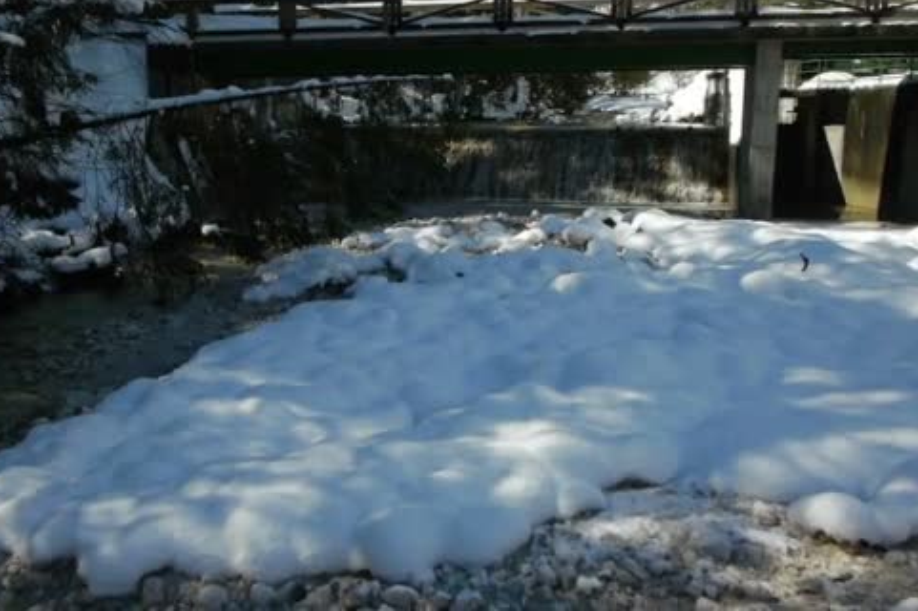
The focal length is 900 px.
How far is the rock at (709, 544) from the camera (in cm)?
336.5
